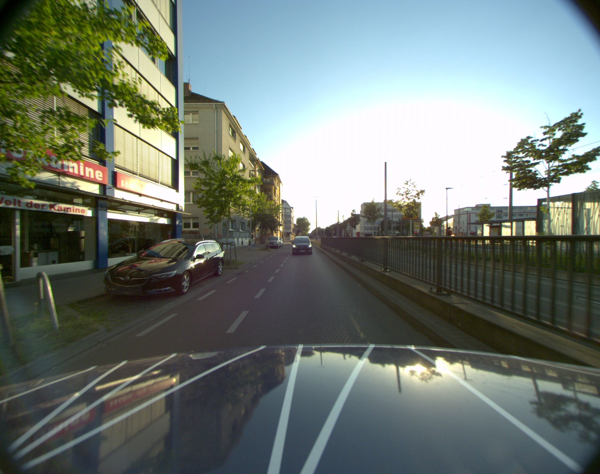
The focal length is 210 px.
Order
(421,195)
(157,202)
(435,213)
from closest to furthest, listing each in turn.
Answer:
1. (157,202)
2. (421,195)
3. (435,213)

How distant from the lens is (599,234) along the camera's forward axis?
7492 mm

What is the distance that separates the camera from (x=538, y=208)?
9397 mm

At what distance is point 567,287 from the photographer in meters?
5.86

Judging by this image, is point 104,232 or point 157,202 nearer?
point 104,232

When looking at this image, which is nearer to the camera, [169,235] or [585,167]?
[585,167]

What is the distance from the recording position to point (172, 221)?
1382cm

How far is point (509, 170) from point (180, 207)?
56.3 ft

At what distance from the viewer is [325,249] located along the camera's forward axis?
21.0 m

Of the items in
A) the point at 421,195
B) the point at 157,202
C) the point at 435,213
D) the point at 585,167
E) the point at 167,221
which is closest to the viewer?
the point at 585,167

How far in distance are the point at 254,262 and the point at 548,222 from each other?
1408 centimetres

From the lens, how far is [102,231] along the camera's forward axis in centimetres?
897

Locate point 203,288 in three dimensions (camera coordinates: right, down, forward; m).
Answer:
(-3.32, 1.69, 7.18)

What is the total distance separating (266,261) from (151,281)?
996 centimetres

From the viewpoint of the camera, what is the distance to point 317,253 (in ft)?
65.2

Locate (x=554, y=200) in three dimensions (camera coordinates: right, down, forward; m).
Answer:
(10.71, -1.66, 8.93)

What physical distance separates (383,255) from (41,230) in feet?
50.4

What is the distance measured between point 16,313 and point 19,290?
2640 millimetres

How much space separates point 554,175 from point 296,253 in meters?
15.0

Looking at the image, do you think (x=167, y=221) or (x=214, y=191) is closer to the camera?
(x=214, y=191)

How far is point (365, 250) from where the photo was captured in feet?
26.1

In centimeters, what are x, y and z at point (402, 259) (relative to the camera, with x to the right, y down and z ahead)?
(244, 49, 508)

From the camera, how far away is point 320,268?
10847 mm
